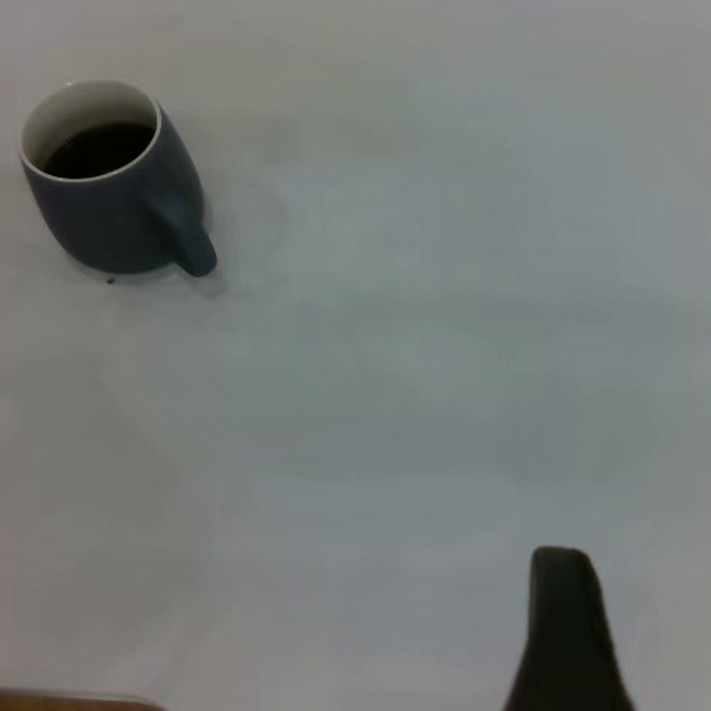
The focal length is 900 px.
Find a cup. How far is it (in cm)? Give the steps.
Pixel: (122, 203)
Edges: (72, 83), (151, 268)
Size in the image = sqrt((151 - 72)**2 + (268 - 83)**2) = 201 px
Real size ~ 11.5 cm
Depth = focal length * real size / size in the image = 900 * 11.5 / 201 = 51.5 cm
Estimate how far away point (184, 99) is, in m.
0.631
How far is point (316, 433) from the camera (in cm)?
50.7
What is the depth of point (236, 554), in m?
0.472
